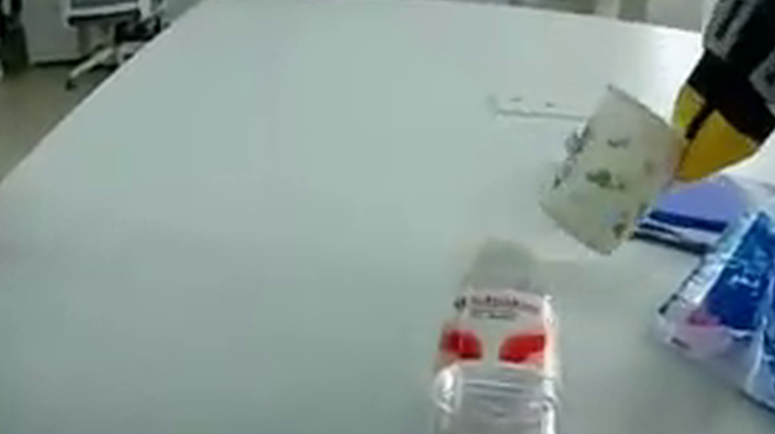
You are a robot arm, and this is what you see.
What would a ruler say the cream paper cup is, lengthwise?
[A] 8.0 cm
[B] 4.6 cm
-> A
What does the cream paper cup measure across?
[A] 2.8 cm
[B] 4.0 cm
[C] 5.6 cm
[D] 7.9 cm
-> C
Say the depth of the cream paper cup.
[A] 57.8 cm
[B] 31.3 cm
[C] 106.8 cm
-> B
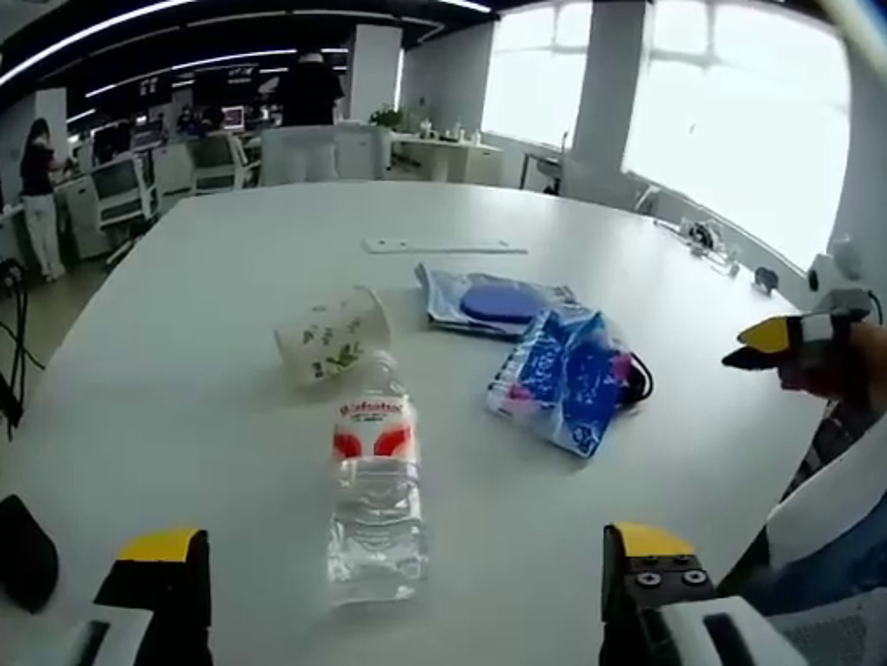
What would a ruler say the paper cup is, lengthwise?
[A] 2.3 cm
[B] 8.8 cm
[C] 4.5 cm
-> B
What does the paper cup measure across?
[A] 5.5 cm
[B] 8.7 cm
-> A
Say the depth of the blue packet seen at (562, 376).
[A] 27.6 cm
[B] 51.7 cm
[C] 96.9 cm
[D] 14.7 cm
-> A
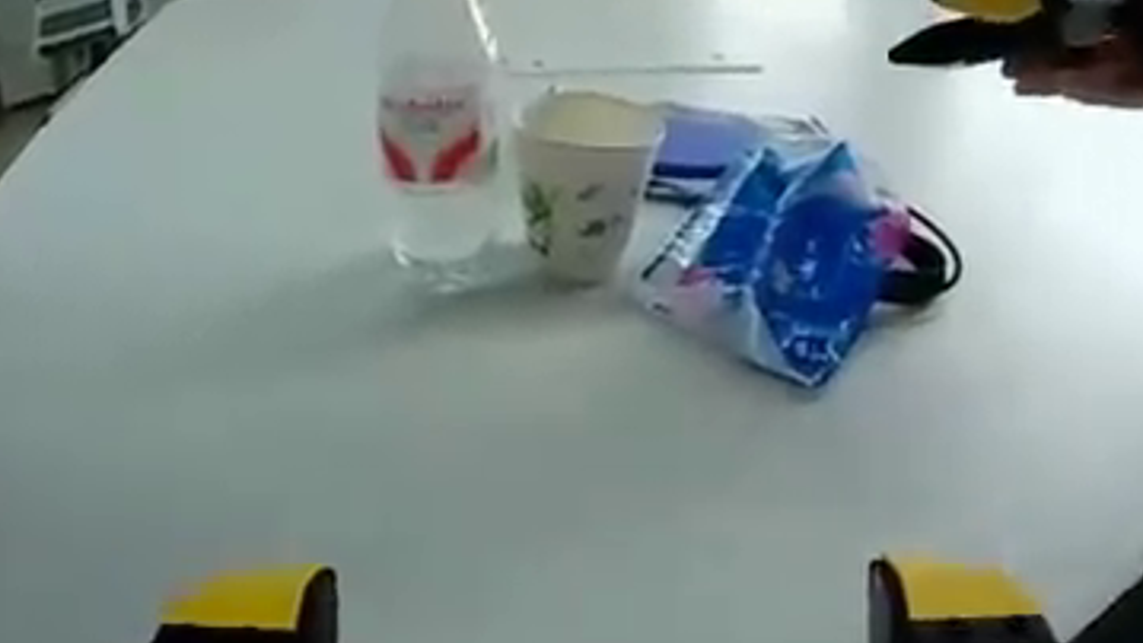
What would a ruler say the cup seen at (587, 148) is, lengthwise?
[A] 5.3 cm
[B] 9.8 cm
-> B
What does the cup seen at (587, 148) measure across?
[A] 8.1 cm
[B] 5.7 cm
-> B
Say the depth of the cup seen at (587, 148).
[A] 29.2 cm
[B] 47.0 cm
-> A
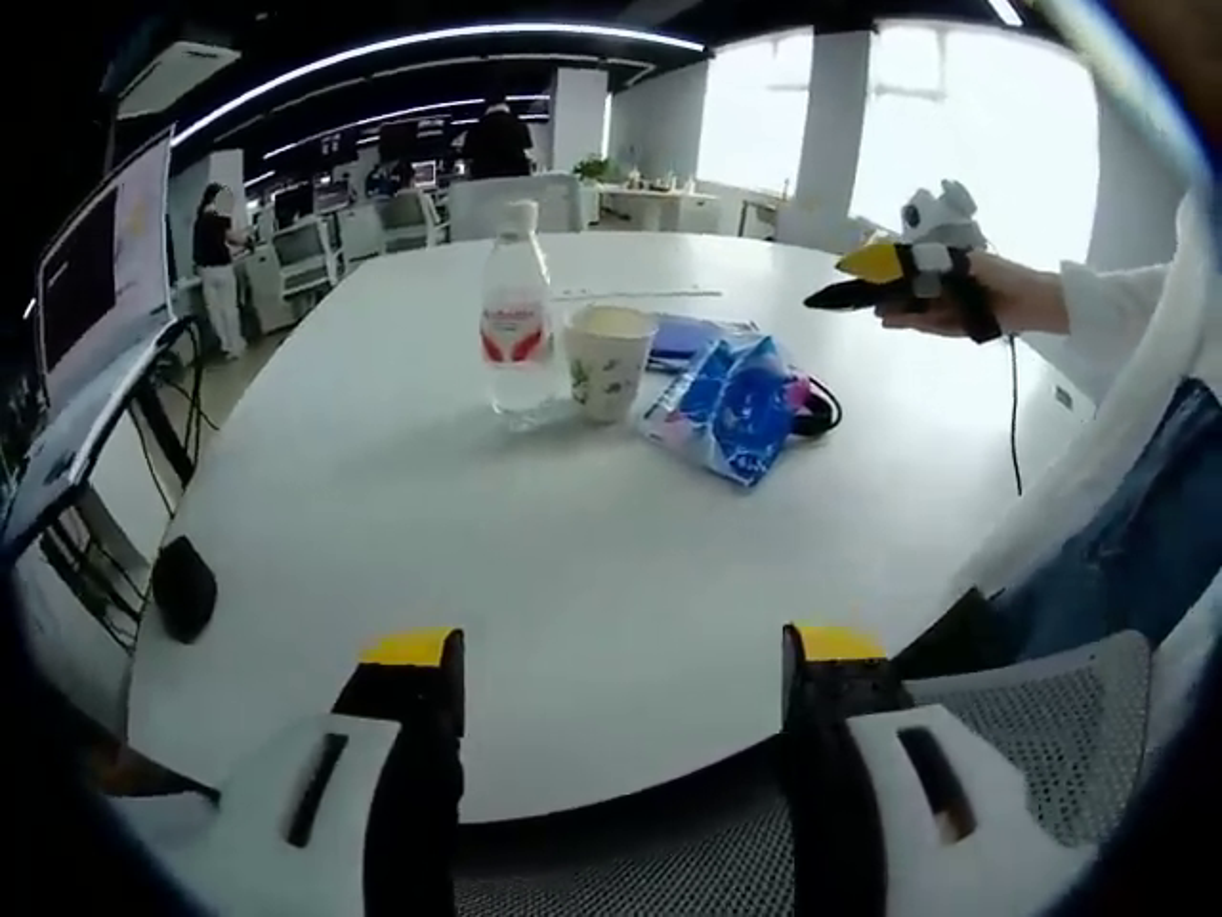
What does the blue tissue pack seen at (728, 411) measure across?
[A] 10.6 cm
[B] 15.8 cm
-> A
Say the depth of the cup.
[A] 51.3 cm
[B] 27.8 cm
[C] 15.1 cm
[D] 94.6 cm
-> B
